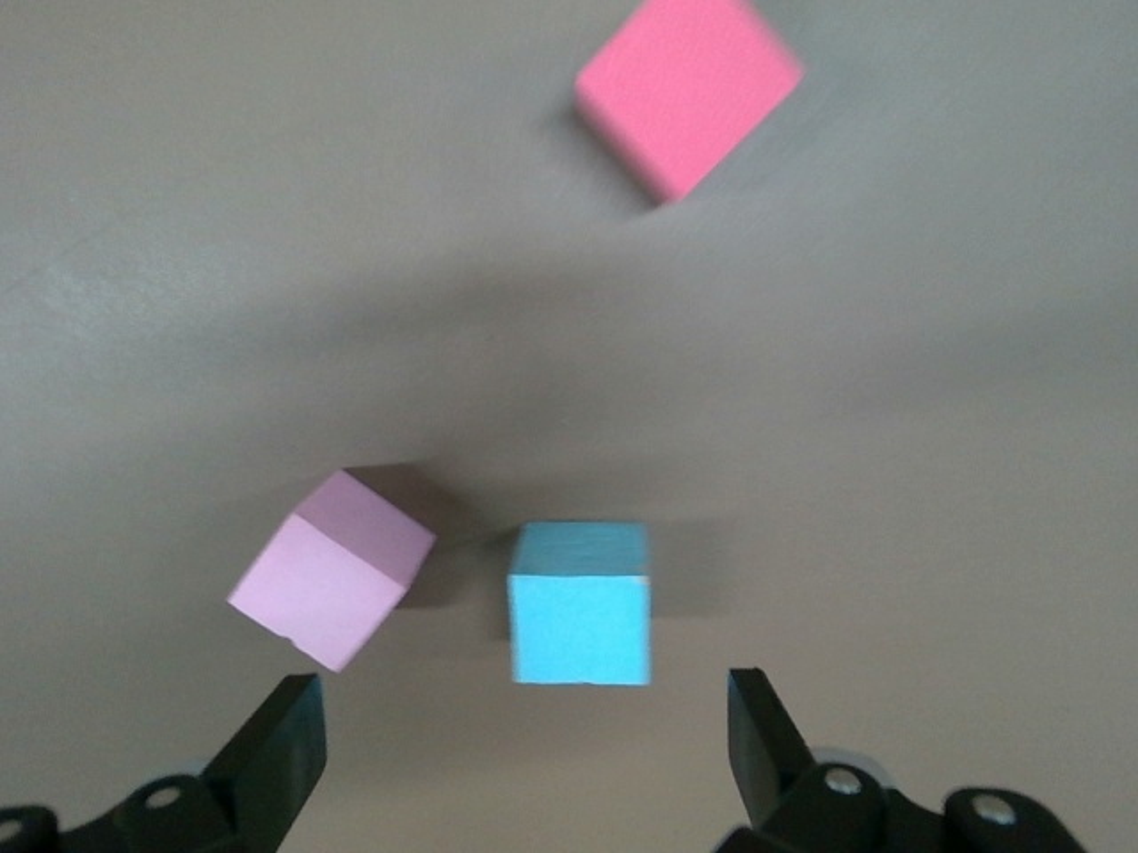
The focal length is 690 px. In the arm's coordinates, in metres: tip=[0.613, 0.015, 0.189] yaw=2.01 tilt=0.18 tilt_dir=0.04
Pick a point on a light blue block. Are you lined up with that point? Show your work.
Light blue block: pixel (578, 599)
Where the gripper would land: (574, 442)
Error right in the picture ≈ 0.004 m
Error up in the picture ≈ -0.057 m
Picture right, in the arm's axes = (cos(yaw), sin(yaw)) = (cos(2.01), sin(2.01)) = (-0.425, 0.905)
Picture up, in the arm's axes = (-sin(yaw), cos(yaw)) = (-0.905, -0.425)
Move = error right · picture right + error up · picture up = 0.004 · (-0.425, 0.905) + (-0.057) · (-0.905, -0.425) = (0.050, 0.028) m
New position = tip + move = (0.613, 0.015) + (0.050, 0.028) = (0.663, 0.043) m
Length of the move = √(0.050² + 0.028²) = 0.057 m
Lined up (within 0.02 m)? 0.057 ≥ 0.02, so no
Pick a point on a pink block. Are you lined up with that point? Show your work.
Pink block: pixel (335, 564)
Where the gripper would land: (574, 442)
Error right in the picture ≈ -0.107 m
Error up in the picture ≈ -0.042 m
Picture right, in the arm's axes = (cos(yaw), sin(yaw)) = (cos(2.01), sin(2.01)) = (-0.425, 0.905)
Picture up, in the arm's axes = (-sin(yaw), cos(yaw)) = (-0.905, -0.425)
Move = error right · picture right + error up · picture up = -0.107 · (-0.425, 0.905) + (-0.042) · (-0.905, -0.425) = (0.083, -0.079) m
New position = tip + move = (0.613, 0.015) + (0.083, -0.079) = (0.696, -0.064) m
Length of the move = √(0.083² + (-0.079)²) = 0.115 m
Lined up (within 0.02 m)? 0.115 ≥ 0.02, so no
